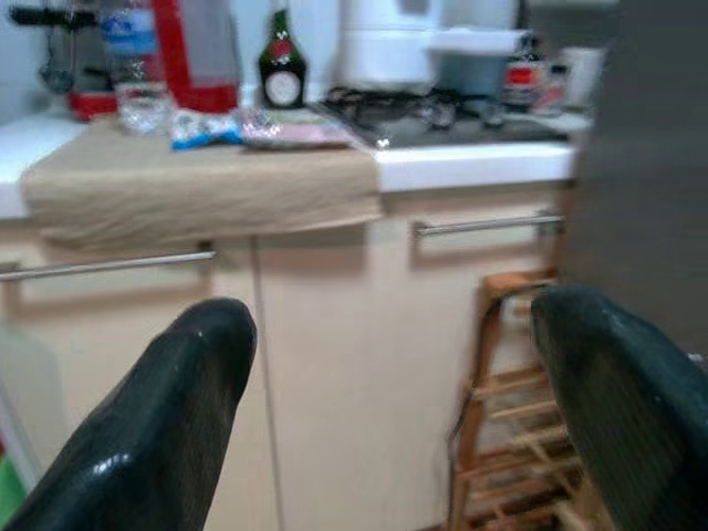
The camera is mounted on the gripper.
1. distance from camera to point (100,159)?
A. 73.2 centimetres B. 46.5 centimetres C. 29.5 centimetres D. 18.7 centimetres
B
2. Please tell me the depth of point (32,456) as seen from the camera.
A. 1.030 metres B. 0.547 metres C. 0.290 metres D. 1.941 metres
B
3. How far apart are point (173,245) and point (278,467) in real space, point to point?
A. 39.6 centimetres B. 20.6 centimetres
A
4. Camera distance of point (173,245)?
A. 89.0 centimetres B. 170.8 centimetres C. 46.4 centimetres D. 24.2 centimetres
C
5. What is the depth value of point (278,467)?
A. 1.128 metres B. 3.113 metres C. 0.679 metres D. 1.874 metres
C
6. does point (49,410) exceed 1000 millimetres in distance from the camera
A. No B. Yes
A
